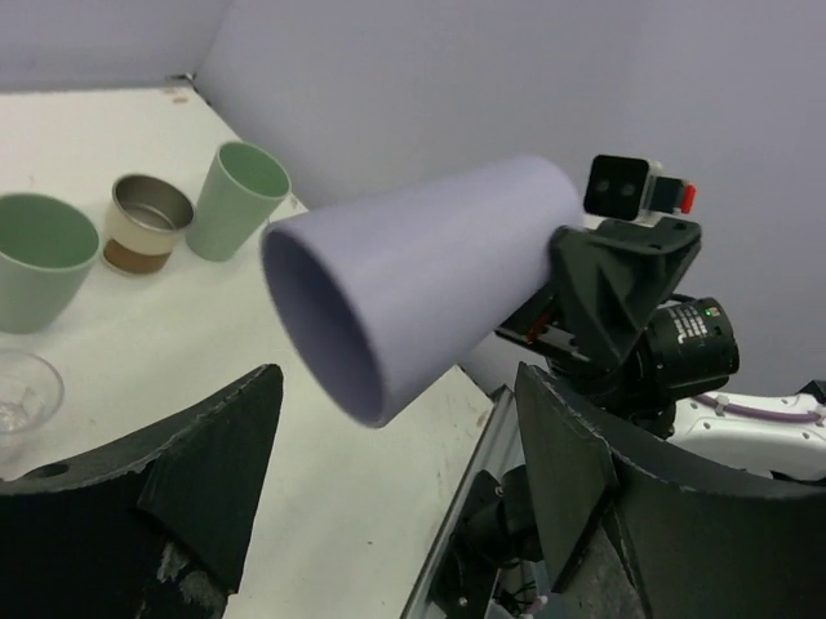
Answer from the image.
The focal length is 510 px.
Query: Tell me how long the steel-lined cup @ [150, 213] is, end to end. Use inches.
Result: Around 3.9 in.
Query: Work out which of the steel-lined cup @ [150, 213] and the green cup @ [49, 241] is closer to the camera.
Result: The green cup.
